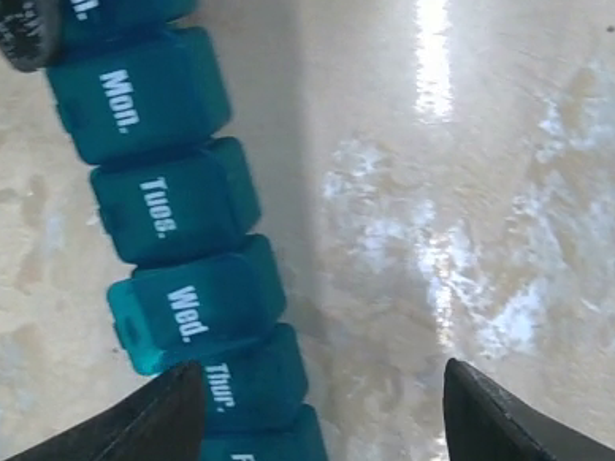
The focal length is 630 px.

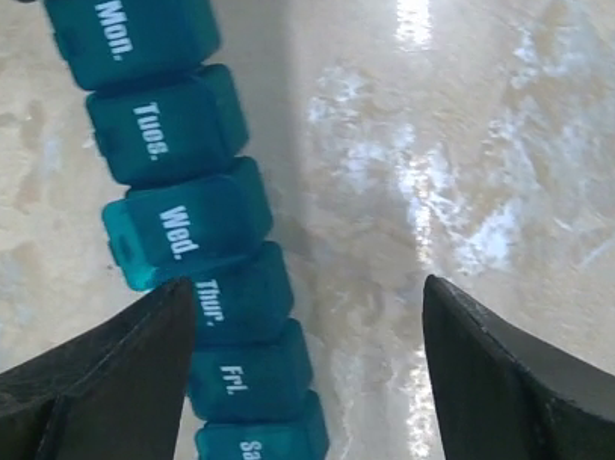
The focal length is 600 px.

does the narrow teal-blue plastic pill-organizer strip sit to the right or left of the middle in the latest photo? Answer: left
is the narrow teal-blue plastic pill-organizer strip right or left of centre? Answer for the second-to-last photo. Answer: left
